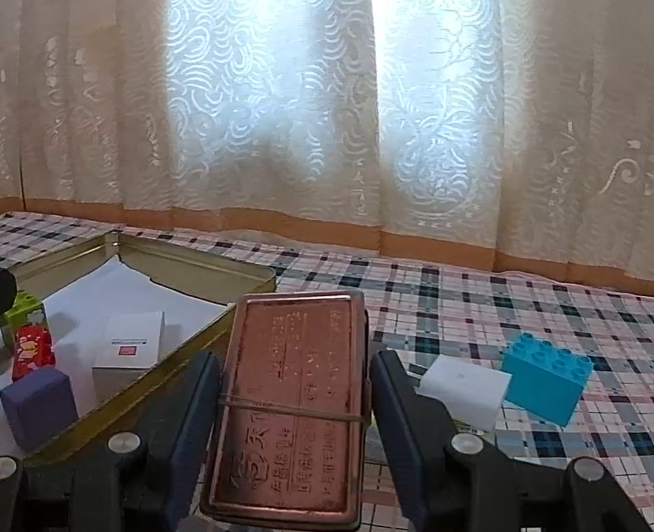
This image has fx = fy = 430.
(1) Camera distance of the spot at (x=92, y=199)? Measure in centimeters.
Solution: 57.7 cm.
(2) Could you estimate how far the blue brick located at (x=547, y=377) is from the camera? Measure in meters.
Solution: The depth is 0.251 m.
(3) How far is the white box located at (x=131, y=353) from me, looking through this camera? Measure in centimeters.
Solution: Roughly 24.2 cm.
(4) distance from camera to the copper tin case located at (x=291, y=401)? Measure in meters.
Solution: Somewhere near 0.114 m.
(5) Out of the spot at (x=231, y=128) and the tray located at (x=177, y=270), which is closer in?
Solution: I'd say the tray located at (x=177, y=270).
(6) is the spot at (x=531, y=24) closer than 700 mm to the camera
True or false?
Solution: True
